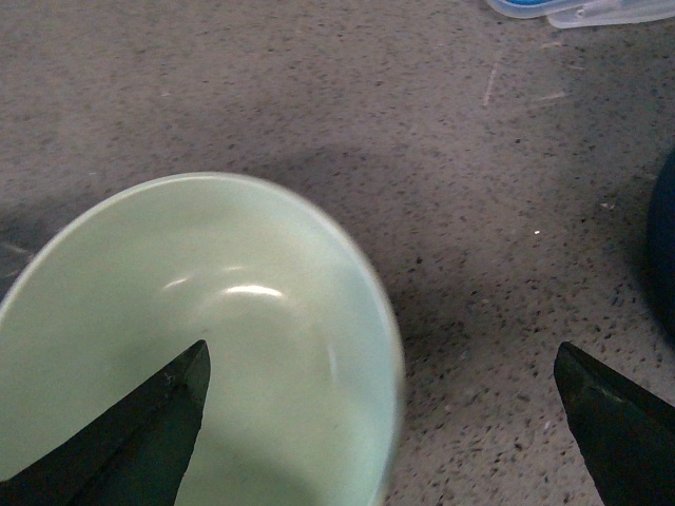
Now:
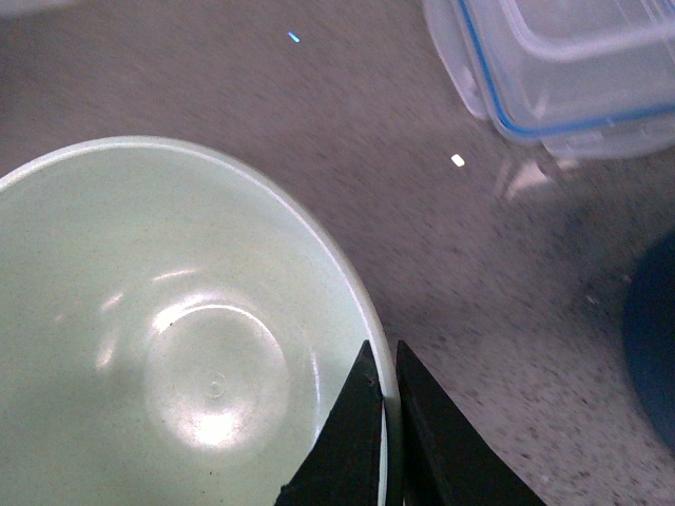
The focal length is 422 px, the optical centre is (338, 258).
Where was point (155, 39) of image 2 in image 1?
out of view
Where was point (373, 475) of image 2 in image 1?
on the gripper
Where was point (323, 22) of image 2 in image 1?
out of view
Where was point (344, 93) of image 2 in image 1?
out of view
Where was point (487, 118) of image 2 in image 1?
out of view
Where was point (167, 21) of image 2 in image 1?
out of view
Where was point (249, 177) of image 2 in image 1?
moved
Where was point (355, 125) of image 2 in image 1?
out of view
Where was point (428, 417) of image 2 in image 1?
on the gripper
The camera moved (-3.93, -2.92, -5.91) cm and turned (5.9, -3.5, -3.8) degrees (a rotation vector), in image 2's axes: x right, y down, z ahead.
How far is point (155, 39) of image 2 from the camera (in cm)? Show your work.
Match in image 1: out of view, so can't triangulate
Depth ≈ 36.4 cm
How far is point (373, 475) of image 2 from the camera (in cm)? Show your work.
Match in image 1: it moves with the camera, so can't triangulate
Depth ≈ 6.1 cm
